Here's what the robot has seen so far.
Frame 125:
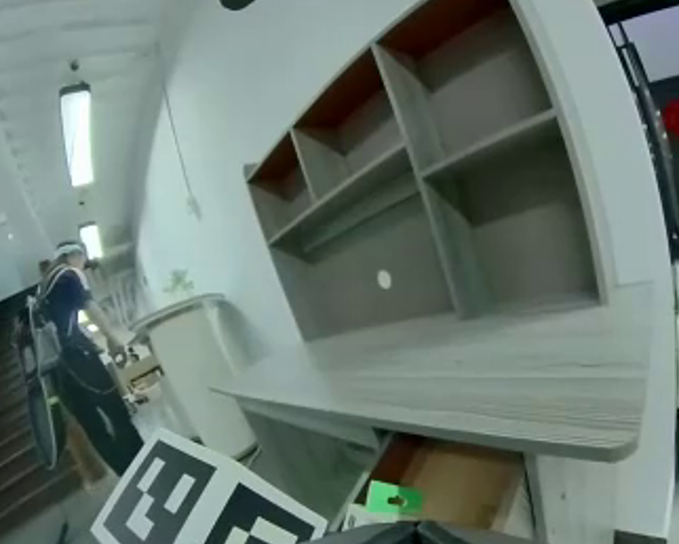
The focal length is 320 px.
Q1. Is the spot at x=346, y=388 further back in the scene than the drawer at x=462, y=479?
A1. Yep

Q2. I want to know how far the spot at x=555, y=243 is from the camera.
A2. Close to 0.496m.

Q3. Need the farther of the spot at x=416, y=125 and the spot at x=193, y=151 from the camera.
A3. The spot at x=193, y=151 sits farther back.

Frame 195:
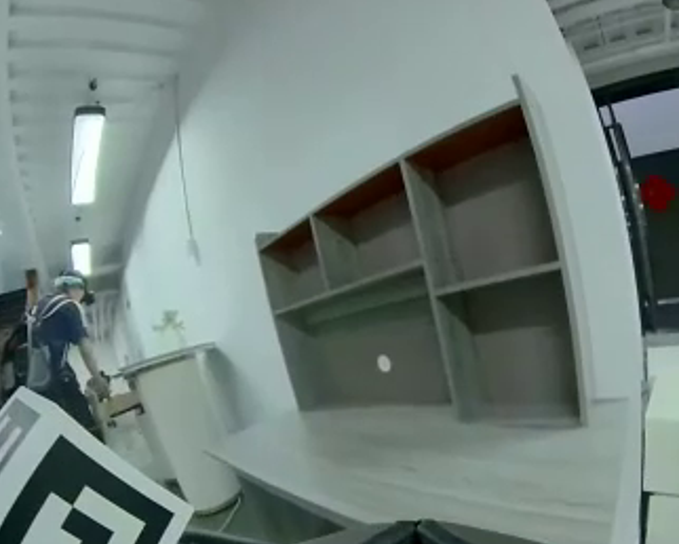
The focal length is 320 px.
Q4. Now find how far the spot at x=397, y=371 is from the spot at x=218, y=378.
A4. 1.395m or so.

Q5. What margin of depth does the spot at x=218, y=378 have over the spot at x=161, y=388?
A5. Around 0.541m, I think.

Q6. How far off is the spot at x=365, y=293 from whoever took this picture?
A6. It's roughly 0.901m from the lens.

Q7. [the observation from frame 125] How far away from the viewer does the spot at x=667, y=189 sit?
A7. It's roughly 2.271m from the lens.

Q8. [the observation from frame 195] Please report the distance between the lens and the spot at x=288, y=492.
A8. Close to 0.477m.

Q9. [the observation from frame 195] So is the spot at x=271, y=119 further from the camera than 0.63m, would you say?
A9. Yep

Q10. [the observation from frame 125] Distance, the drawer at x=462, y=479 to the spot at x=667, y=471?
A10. I get 0.541m.

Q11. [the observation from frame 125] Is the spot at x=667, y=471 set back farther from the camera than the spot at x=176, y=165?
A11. Nope

